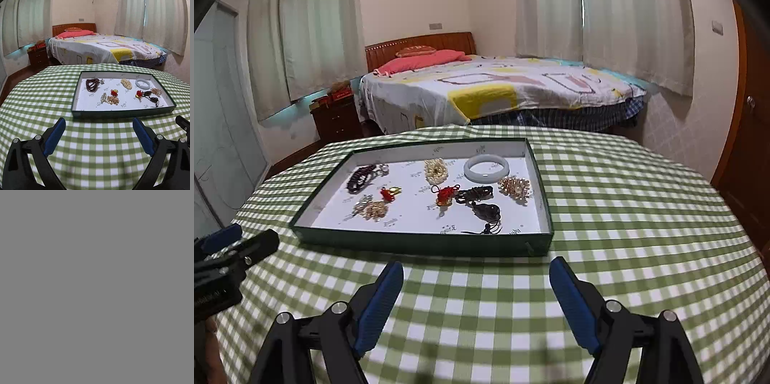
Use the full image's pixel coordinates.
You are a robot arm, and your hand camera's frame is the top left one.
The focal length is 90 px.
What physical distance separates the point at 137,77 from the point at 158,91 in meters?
0.119

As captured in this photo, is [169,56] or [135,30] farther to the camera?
[135,30]

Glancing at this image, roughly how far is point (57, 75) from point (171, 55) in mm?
1816

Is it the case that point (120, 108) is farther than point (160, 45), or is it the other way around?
point (160, 45)

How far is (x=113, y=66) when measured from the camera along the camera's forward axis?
500mm

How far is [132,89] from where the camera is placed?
322 millimetres

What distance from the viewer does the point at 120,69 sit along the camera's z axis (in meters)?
0.477

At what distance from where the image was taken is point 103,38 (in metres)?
1.183

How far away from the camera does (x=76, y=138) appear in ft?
0.616

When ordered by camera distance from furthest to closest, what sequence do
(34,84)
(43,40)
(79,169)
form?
(43,40)
(34,84)
(79,169)

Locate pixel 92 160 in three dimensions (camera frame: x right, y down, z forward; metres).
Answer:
(-0.007, 0.133, 0.150)

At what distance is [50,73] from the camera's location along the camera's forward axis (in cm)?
42.4

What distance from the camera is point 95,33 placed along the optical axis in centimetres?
209.9

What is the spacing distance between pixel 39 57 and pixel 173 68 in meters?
2.757

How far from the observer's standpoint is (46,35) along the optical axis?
1.593 m

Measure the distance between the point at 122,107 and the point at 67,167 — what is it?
215 mm

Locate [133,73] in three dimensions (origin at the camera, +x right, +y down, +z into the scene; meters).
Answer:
(0.169, -0.097, 0.364)
